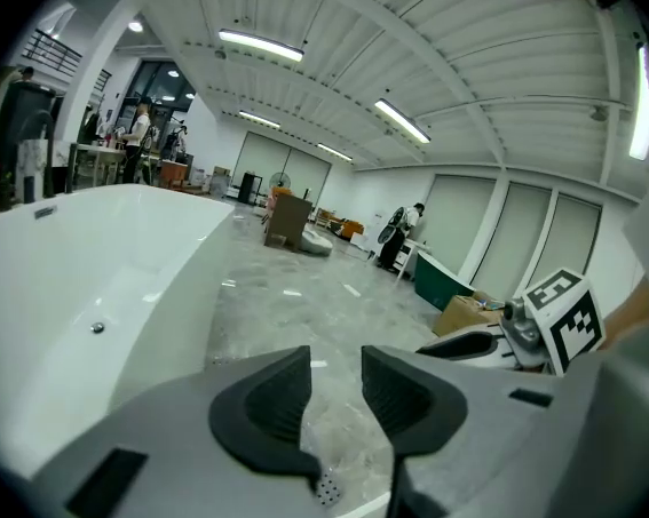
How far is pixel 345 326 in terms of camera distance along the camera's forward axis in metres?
1.346

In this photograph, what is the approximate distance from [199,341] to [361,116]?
421.7 centimetres

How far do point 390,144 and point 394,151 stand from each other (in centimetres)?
40.2

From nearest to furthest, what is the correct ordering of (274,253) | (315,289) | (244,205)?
(315,289) < (274,253) < (244,205)

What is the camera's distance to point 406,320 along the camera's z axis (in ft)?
5.851

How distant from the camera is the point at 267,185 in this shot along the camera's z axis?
606.8 centimetres

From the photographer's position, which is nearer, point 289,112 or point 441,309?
point 441,309

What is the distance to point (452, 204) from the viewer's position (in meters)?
3.304

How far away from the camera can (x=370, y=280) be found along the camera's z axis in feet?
8.941

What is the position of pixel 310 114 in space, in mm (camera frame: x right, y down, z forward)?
(-427, -3872, 3944)

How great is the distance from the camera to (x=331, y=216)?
725.7 cm

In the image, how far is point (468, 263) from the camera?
2.691 meters

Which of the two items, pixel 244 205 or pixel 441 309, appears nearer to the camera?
pixel 441 309

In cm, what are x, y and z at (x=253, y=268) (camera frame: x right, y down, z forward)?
(-74.0, 9.2, 176.0)

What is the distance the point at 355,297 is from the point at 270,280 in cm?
94.2

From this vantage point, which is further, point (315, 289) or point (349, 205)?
point (349, 205)

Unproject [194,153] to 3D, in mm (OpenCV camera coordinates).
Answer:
(-4609, -3701, 4876)

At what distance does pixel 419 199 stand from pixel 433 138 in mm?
1577

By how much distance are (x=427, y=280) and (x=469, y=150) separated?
9.467ft

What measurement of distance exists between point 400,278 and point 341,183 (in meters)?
4.711

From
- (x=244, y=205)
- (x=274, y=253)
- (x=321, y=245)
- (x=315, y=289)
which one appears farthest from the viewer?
(x=244, y=205)

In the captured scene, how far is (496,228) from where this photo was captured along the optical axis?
2414mm

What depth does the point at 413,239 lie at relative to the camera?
161.66 inches
